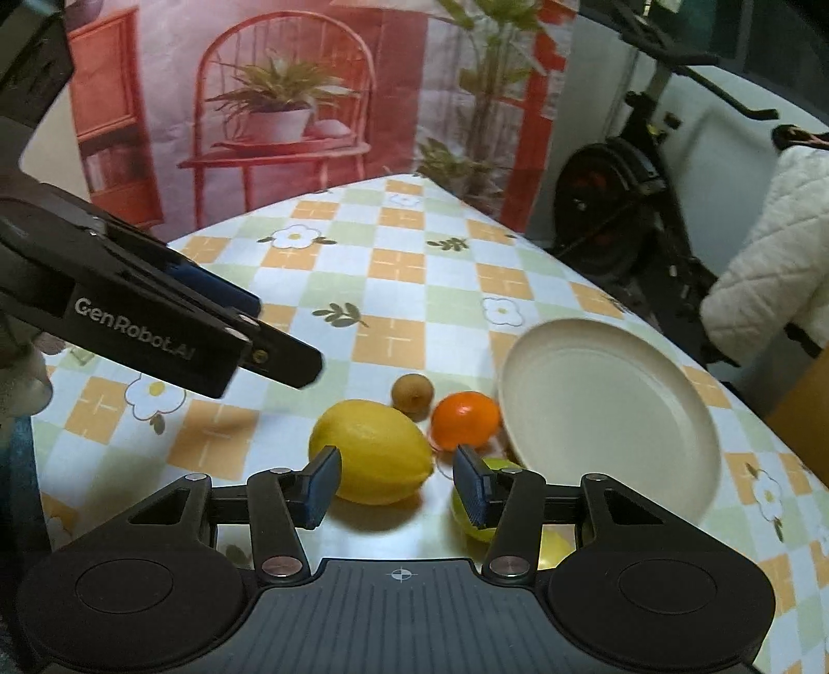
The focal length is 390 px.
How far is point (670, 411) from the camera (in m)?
0.265
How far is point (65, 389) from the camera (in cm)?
23.8
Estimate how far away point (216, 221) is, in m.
0.873
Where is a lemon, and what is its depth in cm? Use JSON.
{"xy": [387, 454], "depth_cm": 18.5}
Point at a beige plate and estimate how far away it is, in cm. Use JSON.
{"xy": [588, 398], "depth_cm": 27.2}
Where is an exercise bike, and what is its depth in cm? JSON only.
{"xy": [617, 211], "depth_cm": 95.7}
